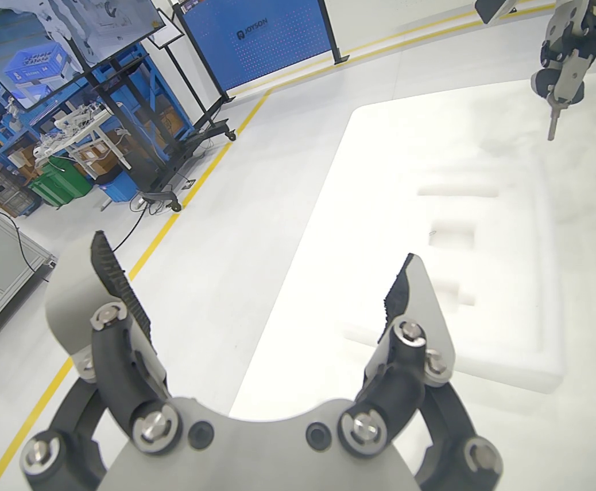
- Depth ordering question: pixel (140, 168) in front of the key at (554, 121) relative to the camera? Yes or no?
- No
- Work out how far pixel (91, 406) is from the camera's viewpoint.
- I'd say 0.07 m.
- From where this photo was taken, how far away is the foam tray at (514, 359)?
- About 0.25 m from the camera.
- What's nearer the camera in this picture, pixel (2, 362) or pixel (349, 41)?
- Pretty sure it's pixel (2, 362).
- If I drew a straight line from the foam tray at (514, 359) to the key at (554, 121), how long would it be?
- I get 0.30 m.
